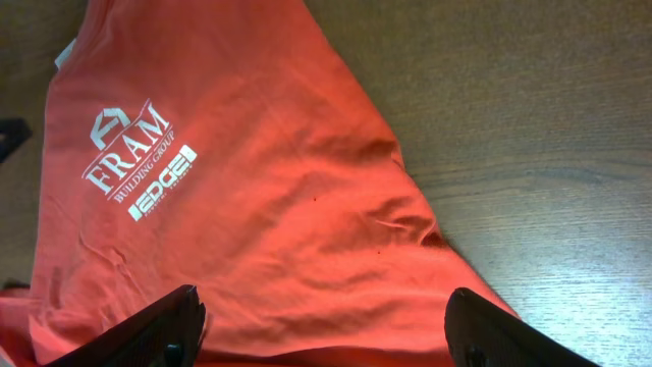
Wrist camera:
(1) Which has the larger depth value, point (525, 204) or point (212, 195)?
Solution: Point (212, 195).
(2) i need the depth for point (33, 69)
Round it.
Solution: 13 in.
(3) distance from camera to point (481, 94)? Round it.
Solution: 9 in.
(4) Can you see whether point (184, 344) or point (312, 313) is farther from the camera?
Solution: Point (312, 313).
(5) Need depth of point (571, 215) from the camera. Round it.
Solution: 9 in.
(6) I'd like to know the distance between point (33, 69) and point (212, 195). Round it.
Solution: 9 in.
